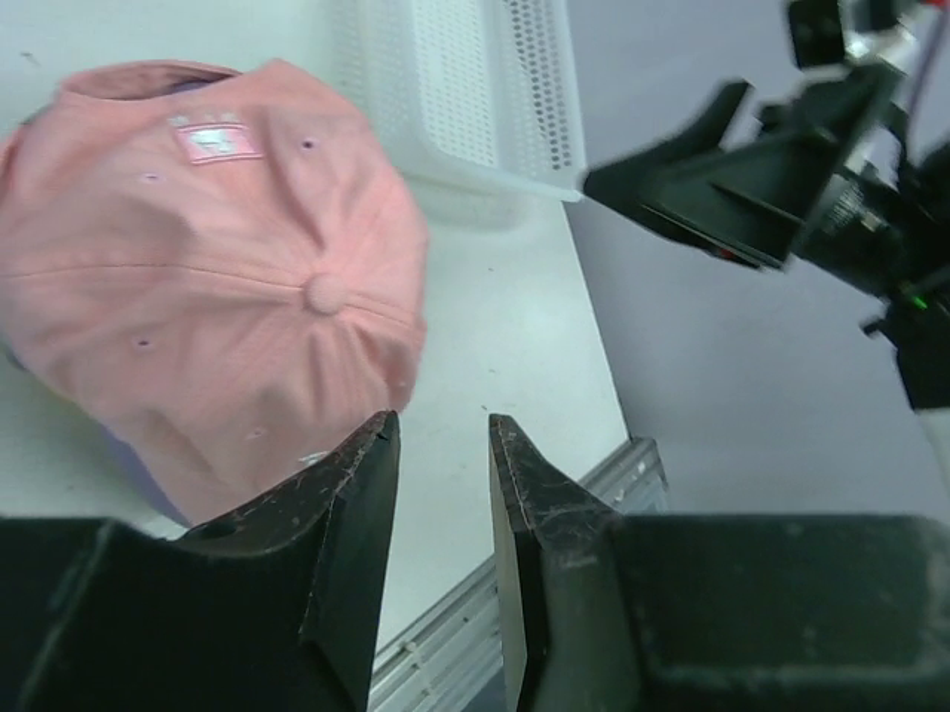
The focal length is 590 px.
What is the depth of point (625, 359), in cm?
90.0
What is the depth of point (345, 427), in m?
0.230
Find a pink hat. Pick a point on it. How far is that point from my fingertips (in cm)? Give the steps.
Where the fingertips would meet: pixel (442, 427), depth ≈ 14.9 cm
Pink hat: pixel (213, 245), depth ≈ 19.0 cm
Ahead = object depth - fingertip depth = 19.0 - 14.9 = 4.1 cm
Right of the fingertips ≈ -7.7 cm
Down from the fingertips ≈ -5.5 cm
Total distance = √(ahead² + right² + down²) = √(4.1² + (-7.7)² + (-5.5)²) = 10.3 cm
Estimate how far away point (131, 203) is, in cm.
19.3
